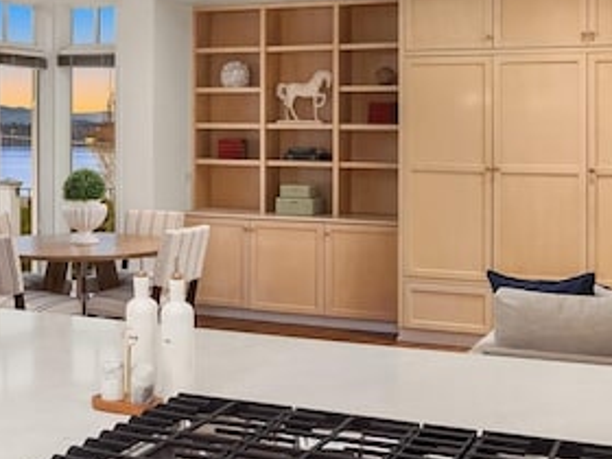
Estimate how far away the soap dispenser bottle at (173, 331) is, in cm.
211.5
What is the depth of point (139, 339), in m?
2.092
